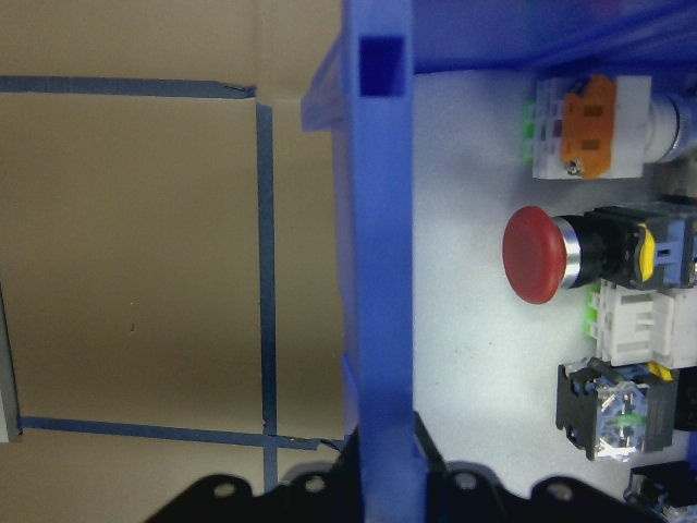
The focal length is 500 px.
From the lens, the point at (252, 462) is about 14.5 inches away.
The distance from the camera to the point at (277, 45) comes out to 11.8 inches.
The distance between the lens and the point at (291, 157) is 12.4 inches.
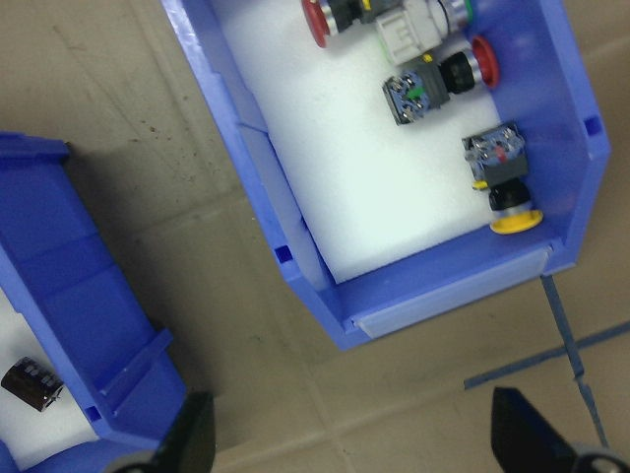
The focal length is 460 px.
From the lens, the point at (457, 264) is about 13.3 inches away.
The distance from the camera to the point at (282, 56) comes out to 13.8 inches.
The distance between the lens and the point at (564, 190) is 11.5 inches.
